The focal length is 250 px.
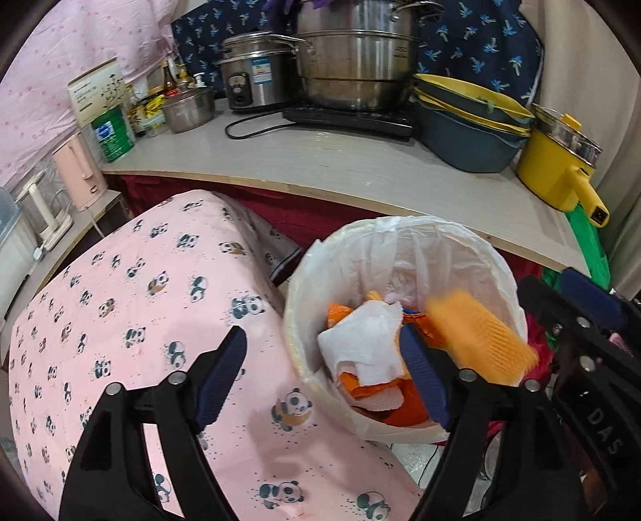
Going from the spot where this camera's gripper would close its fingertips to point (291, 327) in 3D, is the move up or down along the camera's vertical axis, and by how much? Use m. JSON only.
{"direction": "down", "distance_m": 0.024}

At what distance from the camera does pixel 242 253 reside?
11.77 inches

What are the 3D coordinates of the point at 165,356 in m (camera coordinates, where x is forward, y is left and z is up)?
(0.206, 0.163, -0.100)

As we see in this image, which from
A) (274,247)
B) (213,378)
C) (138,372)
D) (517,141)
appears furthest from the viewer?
(274,247)

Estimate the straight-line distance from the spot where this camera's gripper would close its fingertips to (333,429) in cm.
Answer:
10.1

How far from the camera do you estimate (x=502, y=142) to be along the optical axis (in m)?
0.279

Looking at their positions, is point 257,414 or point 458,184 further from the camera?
point 458,184

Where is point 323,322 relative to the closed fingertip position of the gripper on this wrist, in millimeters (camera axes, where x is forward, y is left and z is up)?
(173, -3, -43)

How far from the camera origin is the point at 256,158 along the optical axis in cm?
40.2

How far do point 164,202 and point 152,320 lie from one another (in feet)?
0.853

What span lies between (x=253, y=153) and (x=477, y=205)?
0.389 m

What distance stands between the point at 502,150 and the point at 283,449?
0.490 metres

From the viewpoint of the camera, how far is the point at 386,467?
0.479ft

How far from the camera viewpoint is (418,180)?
0.336 m

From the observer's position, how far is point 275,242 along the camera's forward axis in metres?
0.573

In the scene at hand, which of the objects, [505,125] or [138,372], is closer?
[138,372]

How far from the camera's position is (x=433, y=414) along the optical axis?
0.070 m

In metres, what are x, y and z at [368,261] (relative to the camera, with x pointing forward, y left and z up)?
(0.322, -0.063, -0.001)

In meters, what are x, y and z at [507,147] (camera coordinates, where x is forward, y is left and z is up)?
(0.288, -0.306, 0.185)

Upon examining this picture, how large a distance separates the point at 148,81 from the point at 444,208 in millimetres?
1324

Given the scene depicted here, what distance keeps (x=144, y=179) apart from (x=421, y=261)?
2.369 ft

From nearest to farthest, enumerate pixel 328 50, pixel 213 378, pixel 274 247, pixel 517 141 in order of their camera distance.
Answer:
pixel 213 378
pixel 517 141
pixel 328 50
pixel 274 247

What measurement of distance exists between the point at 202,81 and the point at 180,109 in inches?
17.47

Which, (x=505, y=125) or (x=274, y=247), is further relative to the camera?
(x=274, y=247)

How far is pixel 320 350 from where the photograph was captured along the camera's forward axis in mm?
262

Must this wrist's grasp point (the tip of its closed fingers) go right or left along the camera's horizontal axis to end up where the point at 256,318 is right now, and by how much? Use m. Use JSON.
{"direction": "left", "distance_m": 0.063}

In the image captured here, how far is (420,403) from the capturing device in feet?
0.699
